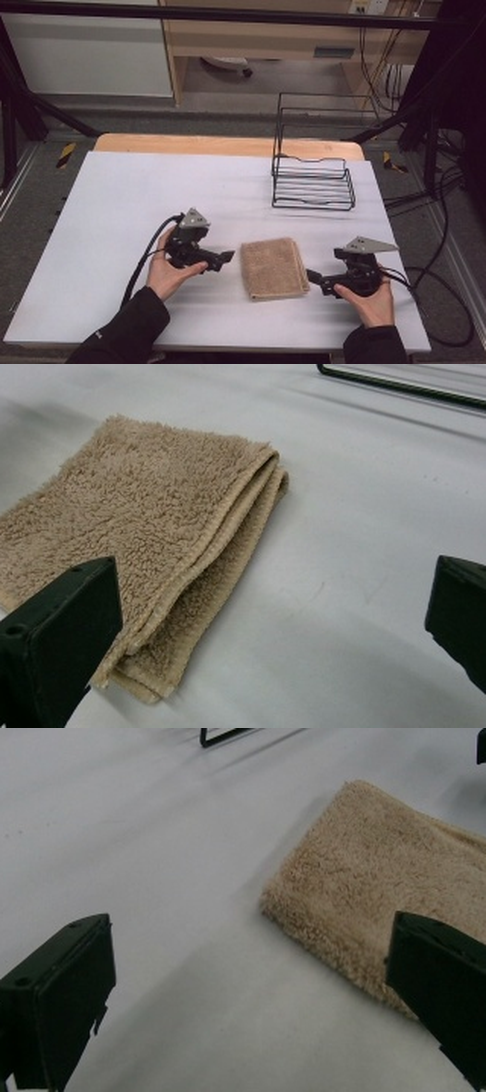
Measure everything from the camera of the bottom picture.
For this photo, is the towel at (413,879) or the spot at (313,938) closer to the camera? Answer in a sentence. Weighing the towel at (413,879) against the spot at (313,938) for camera distance, the nearer is the spot at (313,938).
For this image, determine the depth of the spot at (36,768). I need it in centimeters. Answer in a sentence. The estimated depth of the spot at (36,768) from the camera is 19.4 cm.
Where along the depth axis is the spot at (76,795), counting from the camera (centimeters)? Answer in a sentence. The spot at (76,795) appears at a camera distance of 18.9 cm.
